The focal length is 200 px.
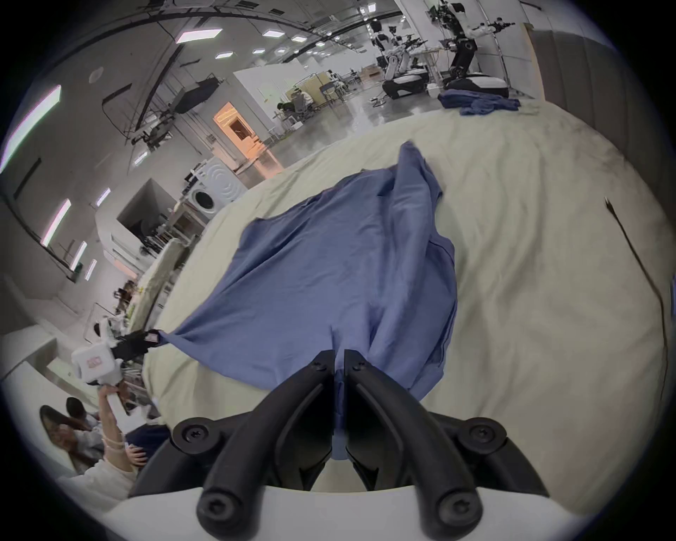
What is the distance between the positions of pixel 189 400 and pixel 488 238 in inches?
26.17

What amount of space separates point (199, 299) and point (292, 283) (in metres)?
0.45

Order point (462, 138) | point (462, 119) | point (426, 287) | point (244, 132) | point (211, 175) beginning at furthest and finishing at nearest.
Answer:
point (244, 132) → point (211, 175) → point (462, 119) → point (462, 138) → point (426, 287)

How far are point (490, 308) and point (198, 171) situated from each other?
310.8cm

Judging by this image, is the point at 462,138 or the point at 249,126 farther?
the point at 249,126

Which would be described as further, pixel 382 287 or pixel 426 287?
pixel 382 287

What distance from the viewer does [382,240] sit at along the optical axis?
28.1 cm

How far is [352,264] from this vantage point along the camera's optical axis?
10.84 inches

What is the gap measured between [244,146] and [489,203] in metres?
7.98

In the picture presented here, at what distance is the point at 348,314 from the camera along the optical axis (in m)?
0.23

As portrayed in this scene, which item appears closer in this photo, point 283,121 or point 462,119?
point 462,119

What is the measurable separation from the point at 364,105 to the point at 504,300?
460.2 cm

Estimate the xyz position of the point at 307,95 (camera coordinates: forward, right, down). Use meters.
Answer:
(4.808, -0.998, -5.656)

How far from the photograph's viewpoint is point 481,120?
378 millimetres

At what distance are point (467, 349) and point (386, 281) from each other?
0.410 ft

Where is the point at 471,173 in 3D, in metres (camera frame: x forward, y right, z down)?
(0.290, 0.247, -0.180)

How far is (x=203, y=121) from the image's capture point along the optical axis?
16.015 ft

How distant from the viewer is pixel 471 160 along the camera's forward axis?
30.8 cm

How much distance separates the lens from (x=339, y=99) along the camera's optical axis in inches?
184.06

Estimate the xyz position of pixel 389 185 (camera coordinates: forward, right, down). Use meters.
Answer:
(0.343, 0.095, -0.159)

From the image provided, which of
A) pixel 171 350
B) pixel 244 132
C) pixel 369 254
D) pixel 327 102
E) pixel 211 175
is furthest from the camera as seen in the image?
pixel 244 132

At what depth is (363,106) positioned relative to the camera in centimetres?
325.6

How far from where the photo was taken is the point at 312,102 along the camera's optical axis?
16.248 feet
